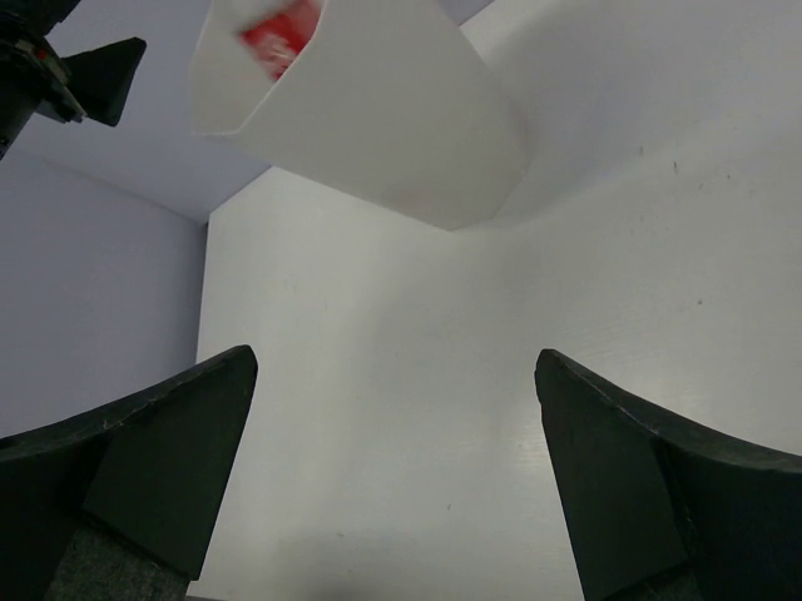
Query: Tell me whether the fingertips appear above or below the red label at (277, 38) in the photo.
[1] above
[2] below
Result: 2
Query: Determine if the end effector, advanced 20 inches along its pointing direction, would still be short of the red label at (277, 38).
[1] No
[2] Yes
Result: 1
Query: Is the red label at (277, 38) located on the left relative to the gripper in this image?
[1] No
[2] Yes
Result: 2
